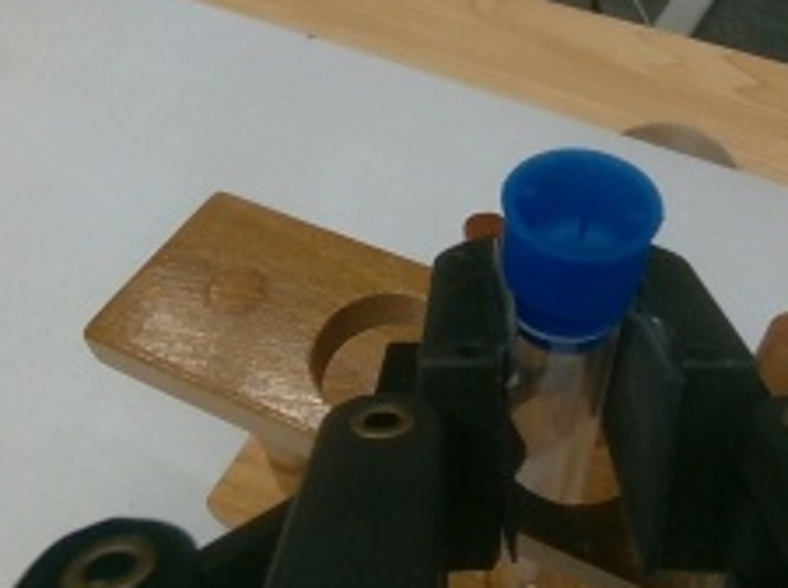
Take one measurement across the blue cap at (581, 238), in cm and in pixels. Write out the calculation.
Physical size ≈ 1.9 cm
Edge pixels: (581, 152), (581, 341)
Size in pixels = 341 - 152 = 189 px
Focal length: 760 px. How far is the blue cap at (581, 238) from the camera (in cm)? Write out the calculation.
Distance = focal length * physical size / size in pixels = 760 * 1.9 / 189 = 7.6 cm
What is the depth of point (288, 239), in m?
0.129
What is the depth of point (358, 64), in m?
0.301
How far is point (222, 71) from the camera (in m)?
0.298
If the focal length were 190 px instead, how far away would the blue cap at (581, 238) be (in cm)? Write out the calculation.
Distance = focal length * physical size / size in pixels = 190 * 1.9 / 189 = 1.9 cm
